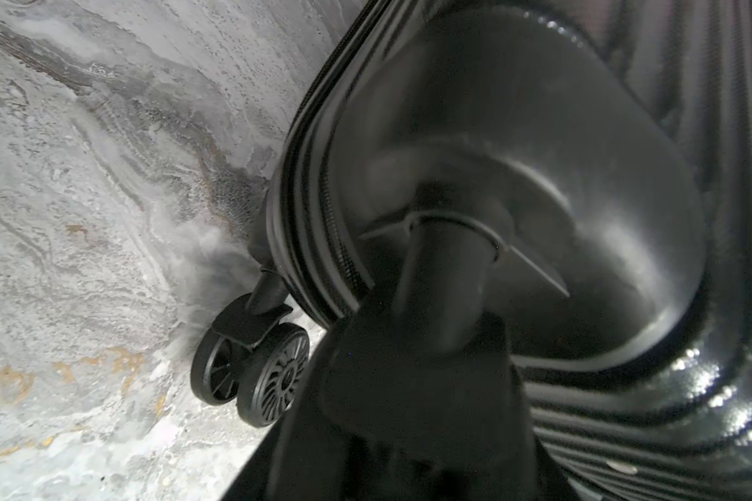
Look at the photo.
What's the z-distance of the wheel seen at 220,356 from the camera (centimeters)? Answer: 20.9
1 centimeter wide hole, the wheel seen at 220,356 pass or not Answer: No
